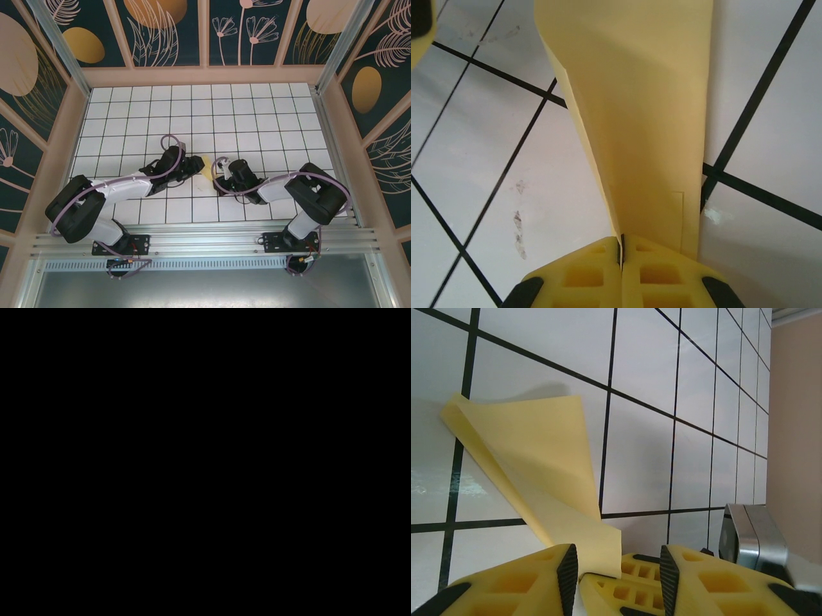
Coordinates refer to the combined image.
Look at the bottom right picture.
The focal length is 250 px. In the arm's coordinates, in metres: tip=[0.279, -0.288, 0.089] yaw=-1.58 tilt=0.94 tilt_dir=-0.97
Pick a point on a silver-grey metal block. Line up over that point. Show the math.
Silver-grey metal block: pixel (747, 535)
Spot straight below the gripper: (516, 524)
Offset right in the picture ≈ 0.070 m
Offset up in the picture ≈ -0.002 m
Picture right, in the arm's axes = (cos(yaw), sin(yaw)) = (cos(-1.58), sin(-1.58)) = (-0.009, -1.000)
Picture up, in the arm's axes = (-sin(yaw), cos(yaw)) = (1.000, -0.009)
Move = offset right × picture right + offset up × picture up = 0.070 × (-0.009, -1.000) + (-0.002) × (1.000, -0.009) = (-0.003, -0.070) m
Target = tip + move = (0.279, -0.288) + (-0.003, -0.070) = (0.276, -0.358) m
Distance to move = √((-0.003)² + (-0.070)²) = 0.070 m
Already lined up (within 0.02 m)? 0.070 ≥ 0.02, so no
